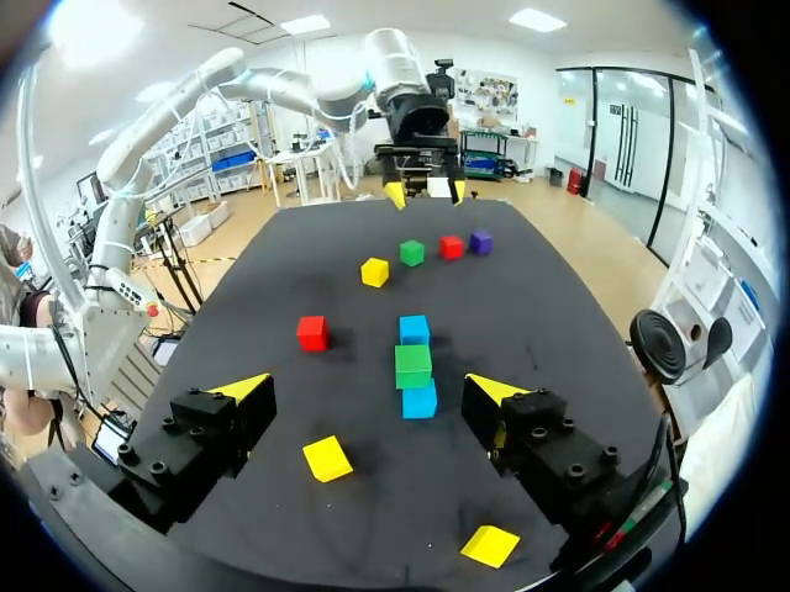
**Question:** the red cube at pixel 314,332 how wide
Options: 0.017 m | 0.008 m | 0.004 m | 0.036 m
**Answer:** 0.036 m

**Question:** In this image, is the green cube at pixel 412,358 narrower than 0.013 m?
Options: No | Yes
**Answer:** No

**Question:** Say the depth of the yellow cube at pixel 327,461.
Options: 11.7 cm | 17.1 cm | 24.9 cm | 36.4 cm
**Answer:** 17.1 cm

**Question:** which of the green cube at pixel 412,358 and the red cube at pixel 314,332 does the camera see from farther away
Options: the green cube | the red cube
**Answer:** the red cube

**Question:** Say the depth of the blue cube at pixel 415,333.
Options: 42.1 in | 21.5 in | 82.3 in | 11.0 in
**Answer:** 11.0 in

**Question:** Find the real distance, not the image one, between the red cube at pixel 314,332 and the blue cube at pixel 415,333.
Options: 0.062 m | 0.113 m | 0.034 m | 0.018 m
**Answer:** 0.113 m

